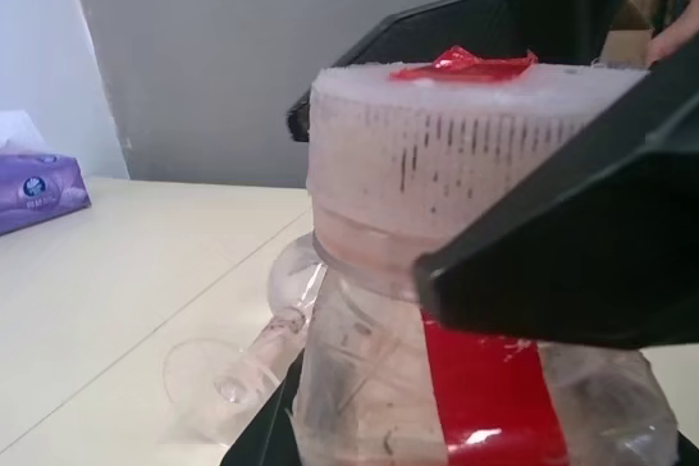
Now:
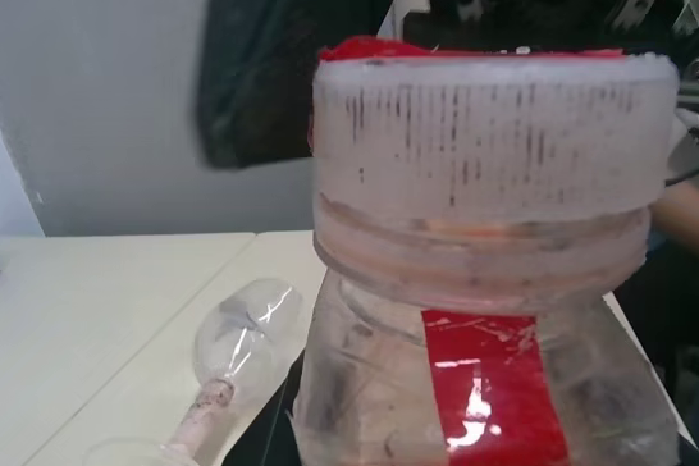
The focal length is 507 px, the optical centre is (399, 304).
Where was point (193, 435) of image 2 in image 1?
[266, 352]
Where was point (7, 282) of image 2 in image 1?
[95, 214]
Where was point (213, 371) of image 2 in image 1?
[287, 300]
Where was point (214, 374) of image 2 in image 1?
[288, 302]
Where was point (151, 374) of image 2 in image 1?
[224, 303]
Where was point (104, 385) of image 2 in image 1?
[180, 309]
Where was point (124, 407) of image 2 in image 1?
[198, 329]
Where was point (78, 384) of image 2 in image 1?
[157, 305]
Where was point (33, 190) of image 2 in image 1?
[124, 135]
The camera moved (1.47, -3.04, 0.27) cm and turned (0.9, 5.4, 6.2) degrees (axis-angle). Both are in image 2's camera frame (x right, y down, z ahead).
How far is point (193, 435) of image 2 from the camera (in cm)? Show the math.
Same point in image 1: (266, 352)
Lens distortion: small
Corrected for the turn = (266, 352) rotated by (-0.9, -5.4, -6.2) degrees = (220, 379)
Disparity in y = 379 - 435 = -56 px
Pixels from centre = 379 - 304 = 75 px
Depth = (focal length × move down - pixels from centre × move ahead) / disparity = (507 × (-3.04) - 75 × 0.27) / (-56) = (-1541.28 - 20.25) / (-56) = -1561.53 / (-56) = 27.9 cm
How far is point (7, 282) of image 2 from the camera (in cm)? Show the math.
Same point in image 1: (95, 214)
Lens distortion: too large to triangulate
Depth ≈ 54.9 cm
